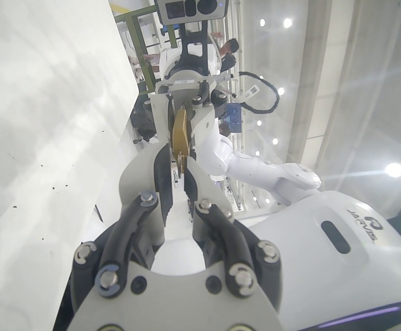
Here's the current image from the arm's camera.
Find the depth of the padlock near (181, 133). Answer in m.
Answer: I'd say 0.13 meters.
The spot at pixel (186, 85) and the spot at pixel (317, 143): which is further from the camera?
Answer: The spot at pixel (317, 143) lies farther out.
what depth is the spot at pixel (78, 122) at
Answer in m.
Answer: I'd estimate 0.25 meters.
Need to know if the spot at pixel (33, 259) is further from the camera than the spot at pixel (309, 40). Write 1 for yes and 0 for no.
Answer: 0
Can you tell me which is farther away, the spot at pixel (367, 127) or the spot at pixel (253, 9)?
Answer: The spot at pixel (253, 9).
